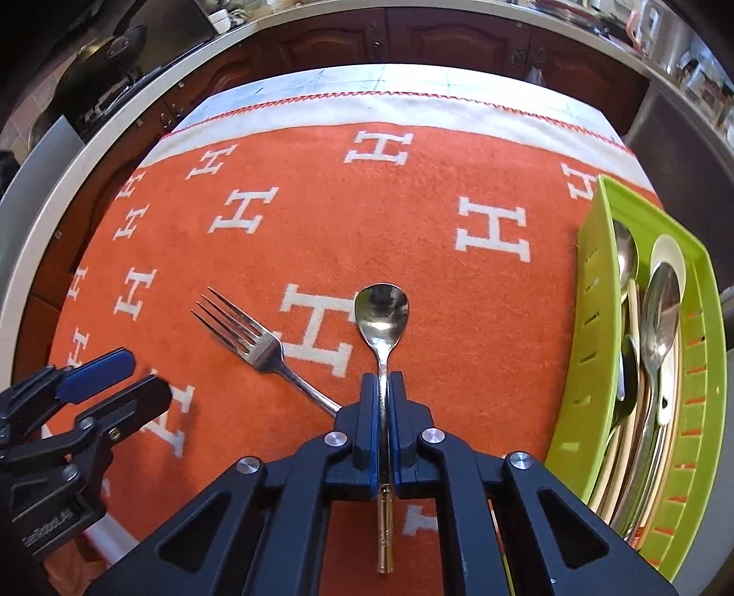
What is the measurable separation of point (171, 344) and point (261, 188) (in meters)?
0.133

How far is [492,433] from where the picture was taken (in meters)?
0.117

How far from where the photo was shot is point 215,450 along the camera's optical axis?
0.402 feet

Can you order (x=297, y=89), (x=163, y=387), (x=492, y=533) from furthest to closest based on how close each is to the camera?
(x=297, y=89) → (x=163, y=387) → (x=492, y=533)

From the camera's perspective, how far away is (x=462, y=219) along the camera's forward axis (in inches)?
6.38

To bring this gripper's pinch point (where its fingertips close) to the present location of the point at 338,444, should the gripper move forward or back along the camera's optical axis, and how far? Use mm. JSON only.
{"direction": "back", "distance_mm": 52}

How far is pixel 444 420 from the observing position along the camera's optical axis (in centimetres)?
12.2

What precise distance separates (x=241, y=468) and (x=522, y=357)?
13.1cm

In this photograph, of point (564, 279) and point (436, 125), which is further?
point (436, 125)

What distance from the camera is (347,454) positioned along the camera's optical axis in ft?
0.251

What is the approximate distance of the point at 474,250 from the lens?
153 mm

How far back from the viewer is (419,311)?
14.2 centimetres

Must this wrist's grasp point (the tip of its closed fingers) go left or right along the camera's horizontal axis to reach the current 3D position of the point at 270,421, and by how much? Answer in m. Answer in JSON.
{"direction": "left", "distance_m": 0.056}

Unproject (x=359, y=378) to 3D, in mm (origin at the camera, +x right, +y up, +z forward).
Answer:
(-9, -31, 132)

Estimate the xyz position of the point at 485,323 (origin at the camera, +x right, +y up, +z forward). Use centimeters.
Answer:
(5.4, -0.5, 13.7)

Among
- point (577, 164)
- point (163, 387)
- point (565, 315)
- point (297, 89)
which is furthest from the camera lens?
point (297, 89)

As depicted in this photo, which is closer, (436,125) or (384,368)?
(384,368)

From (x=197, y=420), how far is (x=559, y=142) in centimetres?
36.6

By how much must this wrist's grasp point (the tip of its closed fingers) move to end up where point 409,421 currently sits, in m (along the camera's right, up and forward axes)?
(0.009, 0.000, -0.039)

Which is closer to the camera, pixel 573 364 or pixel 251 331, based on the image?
pixel 573 364

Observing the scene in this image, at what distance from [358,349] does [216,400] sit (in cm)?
8.7

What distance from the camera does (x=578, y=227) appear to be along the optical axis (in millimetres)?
155

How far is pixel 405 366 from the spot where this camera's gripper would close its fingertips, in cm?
1.6

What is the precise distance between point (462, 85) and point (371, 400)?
0.356m

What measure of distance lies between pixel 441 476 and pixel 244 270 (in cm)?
15.7

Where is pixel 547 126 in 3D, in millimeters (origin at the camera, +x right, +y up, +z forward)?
(174, 194, 204)

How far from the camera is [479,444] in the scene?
116 millimetres
